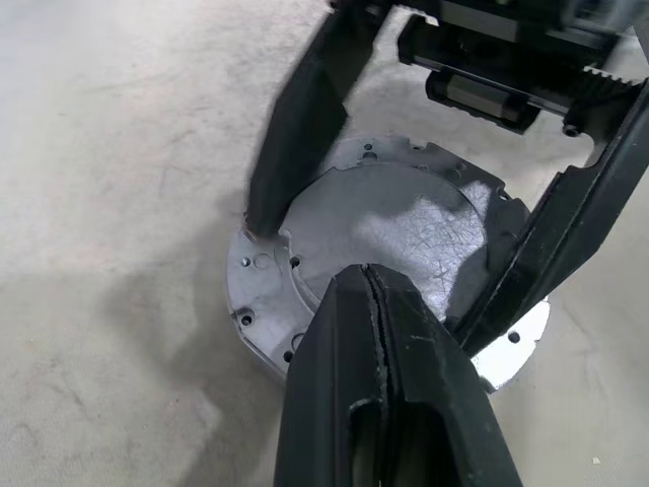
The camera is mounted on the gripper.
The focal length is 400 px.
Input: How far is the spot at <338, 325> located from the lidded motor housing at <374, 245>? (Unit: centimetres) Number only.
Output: 6.0
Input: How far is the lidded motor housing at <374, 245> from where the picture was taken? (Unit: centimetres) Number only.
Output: 12.6
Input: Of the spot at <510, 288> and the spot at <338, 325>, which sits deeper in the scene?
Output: spot at <510, 288>
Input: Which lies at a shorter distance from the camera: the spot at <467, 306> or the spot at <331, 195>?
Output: spot at <467, 306>
